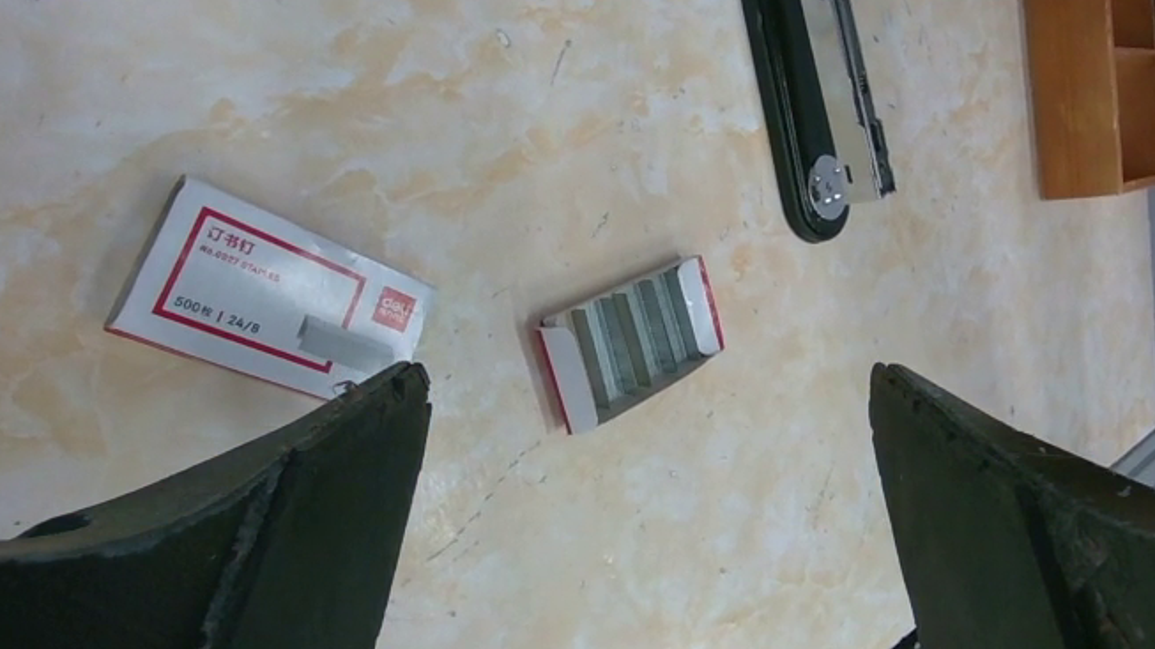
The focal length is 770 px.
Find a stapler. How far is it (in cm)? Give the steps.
Location: (825, 126)
Endpoints: (753, 59), (857, 36)
Size in pixels = sqrt((857 - 753)^2 + (59 - 36)^2) = 107 px
Real size: about 4.3 cm
Depth = focal length * real size / size in pixels = 770 * 4.3 / 107 = 30.9 cm
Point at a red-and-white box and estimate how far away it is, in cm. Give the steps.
Location: (252, 297)
Endpoints: (245, 371), (308, 233)
Size in pixels = sqrt((308 - 245)^2 + (371 - 233)^2) = 152 px
Real size: about 3.7 cm
Depth = focal length * real size / size in pixels = 770 * 3.7 / 152 = 18.7 cm
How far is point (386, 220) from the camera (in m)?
0.22
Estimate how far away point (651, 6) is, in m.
0.28
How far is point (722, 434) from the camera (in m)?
0.31
